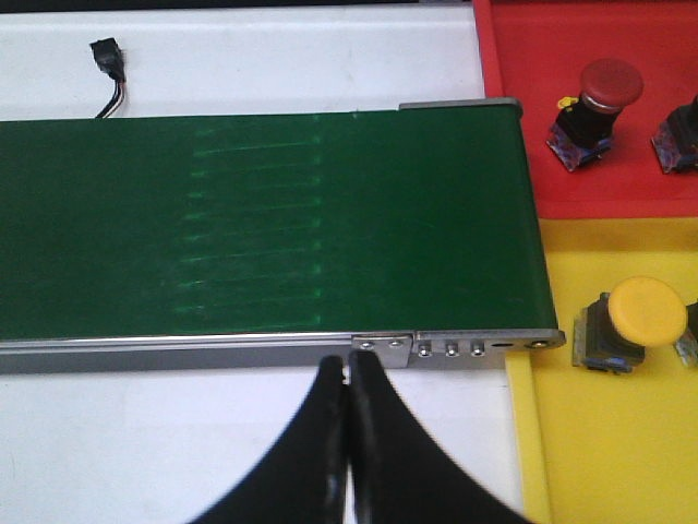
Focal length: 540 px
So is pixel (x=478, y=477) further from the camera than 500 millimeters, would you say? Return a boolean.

false

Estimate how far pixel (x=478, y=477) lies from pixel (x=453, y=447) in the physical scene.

approx. 21 millimeters

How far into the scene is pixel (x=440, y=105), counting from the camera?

approx. 349 millimeters

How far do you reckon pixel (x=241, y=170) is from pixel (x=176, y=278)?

approx. 78 millimeters

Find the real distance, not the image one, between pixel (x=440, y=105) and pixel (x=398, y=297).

approx. 135 millimeters

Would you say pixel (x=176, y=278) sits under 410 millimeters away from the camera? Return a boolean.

true

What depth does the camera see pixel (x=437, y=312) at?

approx. 291 millimeters

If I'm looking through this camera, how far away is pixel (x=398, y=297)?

approx. 295 millimeters

